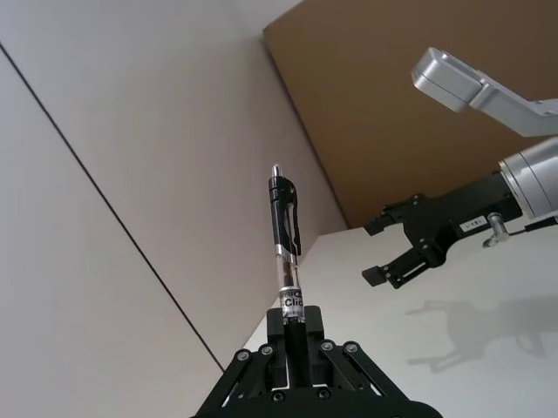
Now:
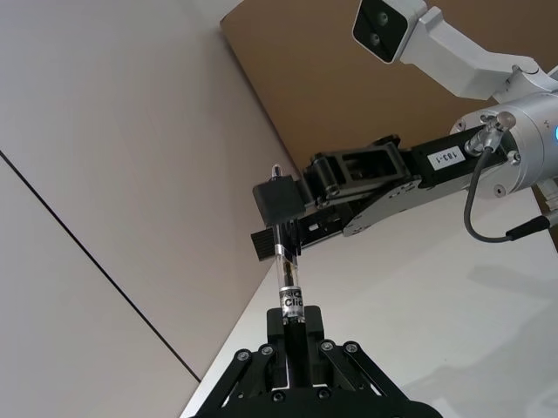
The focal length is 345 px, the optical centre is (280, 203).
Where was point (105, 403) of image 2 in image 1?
[140, 383]
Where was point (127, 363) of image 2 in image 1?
[162, 348]
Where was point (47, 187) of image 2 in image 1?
[102, 176]
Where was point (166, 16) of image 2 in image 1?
[214, 23]
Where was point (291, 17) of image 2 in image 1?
[333, 29]
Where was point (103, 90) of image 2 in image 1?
[155, 89]
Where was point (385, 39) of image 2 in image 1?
moved
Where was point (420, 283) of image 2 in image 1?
[450, 293]
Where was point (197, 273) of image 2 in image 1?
[229, 268]
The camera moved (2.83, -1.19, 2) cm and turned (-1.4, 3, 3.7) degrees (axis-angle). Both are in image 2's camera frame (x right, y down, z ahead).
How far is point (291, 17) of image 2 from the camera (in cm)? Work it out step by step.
Match in image 1: (333, 29)
Lens distortion: small
With the camera's turn undone = (333, 29) rotated by (1.4, -3, -3.7) degrees = (304, 17)
Disparity in x = 304 − 291 = 13 px
Pixels from centre = 304 − 280 = 24 px
Depth = (focal length × move right − pixels from centre × move ahead) / disparity = (345 × 2.83 − 24 × 2) / 13 = (976.35 − 48) / 13 = 928.35 / 13 = 71.4 cm
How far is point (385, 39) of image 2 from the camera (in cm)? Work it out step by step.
Match in image 1: it moved, so can't triangulate
Depth by eye ≈ 25.6 cm
